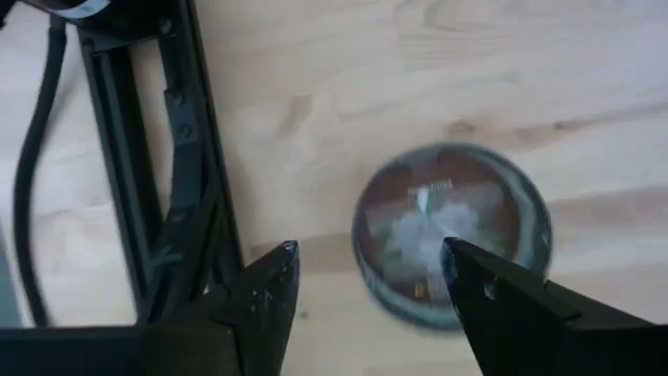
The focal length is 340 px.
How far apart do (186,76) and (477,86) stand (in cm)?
18.2

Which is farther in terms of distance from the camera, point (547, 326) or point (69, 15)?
point (69, 15)

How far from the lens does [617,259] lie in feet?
0.658

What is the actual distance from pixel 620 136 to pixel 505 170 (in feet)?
0.404

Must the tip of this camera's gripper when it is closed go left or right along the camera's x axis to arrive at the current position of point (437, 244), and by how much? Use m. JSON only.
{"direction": "right", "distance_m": 0.029}

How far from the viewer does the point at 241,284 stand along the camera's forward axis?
0.074 meters

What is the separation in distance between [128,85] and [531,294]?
259mm

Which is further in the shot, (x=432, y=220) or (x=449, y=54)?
(x=449, y=54)

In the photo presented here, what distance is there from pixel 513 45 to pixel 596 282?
0.153m

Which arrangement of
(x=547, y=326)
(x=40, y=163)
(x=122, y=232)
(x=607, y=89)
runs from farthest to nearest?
1. (x=40, y=163)
2. (x=122, y=232)
3. (x=607, y=89)
4. (x=547, y=326)

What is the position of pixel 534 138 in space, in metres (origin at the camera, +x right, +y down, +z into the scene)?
(0.120, -0.032, 0.203)

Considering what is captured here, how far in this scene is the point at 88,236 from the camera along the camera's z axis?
0.255 metres

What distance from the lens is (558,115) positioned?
20.0 cm

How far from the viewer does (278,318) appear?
8.3 centimetres

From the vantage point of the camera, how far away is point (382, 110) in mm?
218

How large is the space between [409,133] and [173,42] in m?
0.161

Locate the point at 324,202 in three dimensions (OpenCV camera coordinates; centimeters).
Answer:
(-0.9, 0.7, 23.0)

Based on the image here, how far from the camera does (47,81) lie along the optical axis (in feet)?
0.799

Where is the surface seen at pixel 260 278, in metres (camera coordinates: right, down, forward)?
(-0.017, 0.020, 0.077)

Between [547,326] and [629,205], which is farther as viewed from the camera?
[629,205]

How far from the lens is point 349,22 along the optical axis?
0.716 feet

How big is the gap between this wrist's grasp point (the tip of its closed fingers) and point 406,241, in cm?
2.9

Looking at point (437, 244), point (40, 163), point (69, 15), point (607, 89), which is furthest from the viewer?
point (40, 163)

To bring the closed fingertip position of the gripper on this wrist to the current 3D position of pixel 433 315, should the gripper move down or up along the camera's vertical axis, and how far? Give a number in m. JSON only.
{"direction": "down", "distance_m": 0.030}

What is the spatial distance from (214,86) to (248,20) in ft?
0.166

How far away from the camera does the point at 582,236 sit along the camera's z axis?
0.668 feet

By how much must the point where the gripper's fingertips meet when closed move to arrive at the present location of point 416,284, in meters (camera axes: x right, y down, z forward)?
(0.021, 0.018, 0.023)
